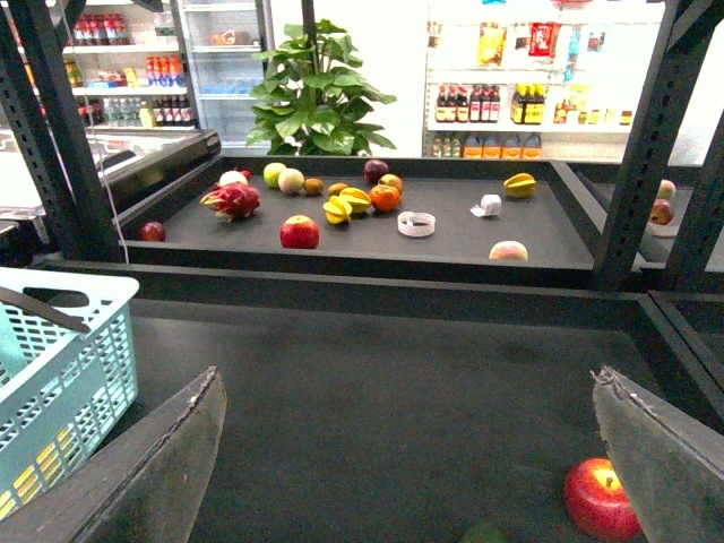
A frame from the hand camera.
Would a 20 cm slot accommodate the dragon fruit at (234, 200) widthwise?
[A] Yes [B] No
[A]
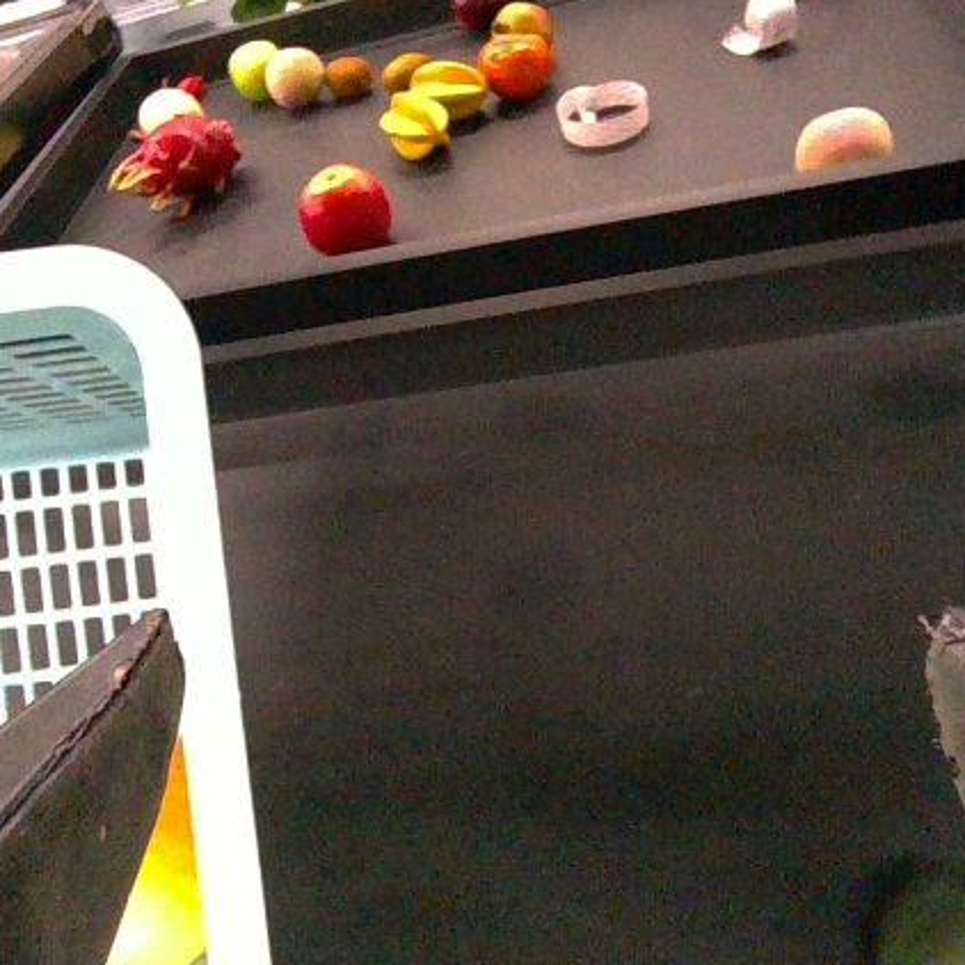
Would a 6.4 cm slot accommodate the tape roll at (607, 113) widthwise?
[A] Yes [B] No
[B]
